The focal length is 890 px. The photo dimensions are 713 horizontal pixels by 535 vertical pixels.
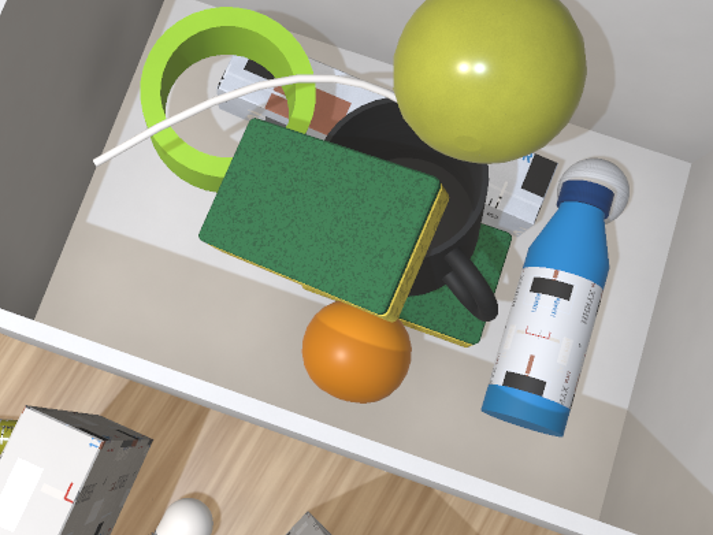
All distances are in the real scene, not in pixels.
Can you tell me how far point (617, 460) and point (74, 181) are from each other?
1.217 feet

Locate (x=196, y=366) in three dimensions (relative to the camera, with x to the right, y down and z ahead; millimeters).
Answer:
(-99, 61, 545)

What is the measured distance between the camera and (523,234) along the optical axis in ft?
1.915

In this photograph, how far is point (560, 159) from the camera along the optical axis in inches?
23.47

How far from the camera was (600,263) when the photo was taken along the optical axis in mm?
511

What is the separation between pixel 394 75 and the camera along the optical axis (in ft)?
1.289

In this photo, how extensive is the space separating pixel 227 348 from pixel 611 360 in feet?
0.788

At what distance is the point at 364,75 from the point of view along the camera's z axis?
59.3cm

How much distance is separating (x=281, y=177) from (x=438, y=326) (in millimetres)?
162

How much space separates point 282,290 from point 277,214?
0.466 ft

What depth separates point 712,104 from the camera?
0.525 metres

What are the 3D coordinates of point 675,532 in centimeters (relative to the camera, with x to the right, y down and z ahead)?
(15.7, 13.1, 45.9)

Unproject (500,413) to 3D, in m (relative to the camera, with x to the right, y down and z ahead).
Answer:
(0.078, 0.080, 0.498)

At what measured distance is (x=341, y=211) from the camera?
0.415 metres

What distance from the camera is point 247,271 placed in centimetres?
56.0

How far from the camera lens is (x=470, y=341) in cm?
54.2
